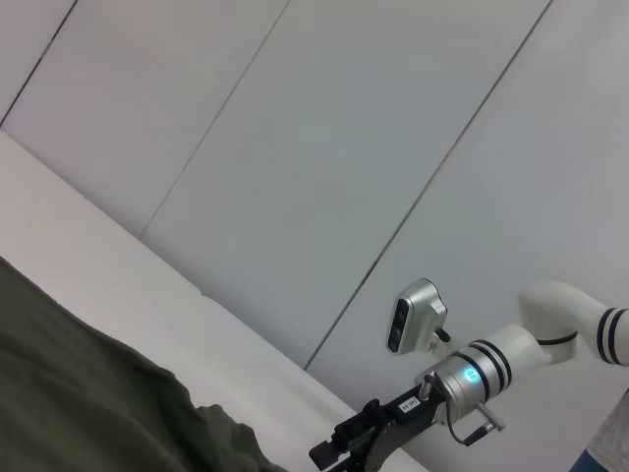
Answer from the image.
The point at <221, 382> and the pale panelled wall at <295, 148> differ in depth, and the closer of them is the point at <221, 382>.
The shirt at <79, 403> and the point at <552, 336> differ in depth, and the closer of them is the shirt at <79, 403>.
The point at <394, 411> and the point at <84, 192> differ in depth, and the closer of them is the point at <394, 411>.
